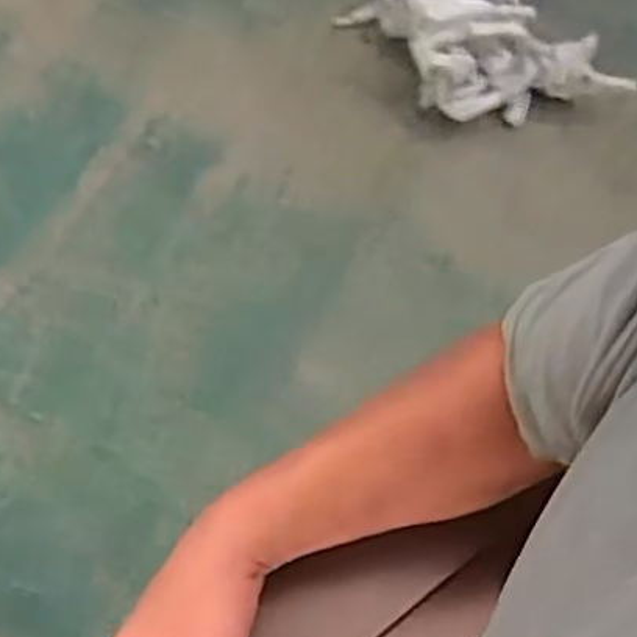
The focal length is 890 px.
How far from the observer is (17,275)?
154.1 centimetres

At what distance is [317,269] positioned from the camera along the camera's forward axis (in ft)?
5.67

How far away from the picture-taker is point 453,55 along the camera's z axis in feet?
5.93

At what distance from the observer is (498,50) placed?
6.045ft

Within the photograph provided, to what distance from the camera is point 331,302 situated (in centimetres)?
170.1

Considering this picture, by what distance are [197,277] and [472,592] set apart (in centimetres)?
120.5

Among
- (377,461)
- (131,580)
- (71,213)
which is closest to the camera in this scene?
(377,461)

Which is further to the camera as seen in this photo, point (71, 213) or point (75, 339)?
point (71, 213)

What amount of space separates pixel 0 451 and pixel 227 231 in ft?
1.96

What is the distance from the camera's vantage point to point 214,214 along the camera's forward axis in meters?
1.73

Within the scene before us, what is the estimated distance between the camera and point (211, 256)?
168.5 cm

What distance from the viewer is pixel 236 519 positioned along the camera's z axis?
0.49 metres

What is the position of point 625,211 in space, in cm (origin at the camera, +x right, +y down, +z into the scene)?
(55.8, -19.2, 177.6)

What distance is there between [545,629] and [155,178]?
1.58m

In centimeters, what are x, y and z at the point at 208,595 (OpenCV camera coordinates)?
(-6.1, 15.4, 47.8)

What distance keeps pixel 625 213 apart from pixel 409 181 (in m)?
0.40

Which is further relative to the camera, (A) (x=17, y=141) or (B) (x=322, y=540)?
(A) (x=17, y=141)

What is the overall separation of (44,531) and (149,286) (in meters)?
0.49

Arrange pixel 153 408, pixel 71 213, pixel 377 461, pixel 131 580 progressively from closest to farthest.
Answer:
pixel 377 461
pixel 131 580
pixel 153 408
pixel 71 213

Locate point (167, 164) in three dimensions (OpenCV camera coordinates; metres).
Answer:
(-0.307, -0.309, 1.803)

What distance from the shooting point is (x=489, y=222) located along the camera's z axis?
1.77 metres

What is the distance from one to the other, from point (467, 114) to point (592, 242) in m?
0.36

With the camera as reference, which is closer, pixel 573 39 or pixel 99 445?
pixel 99 445
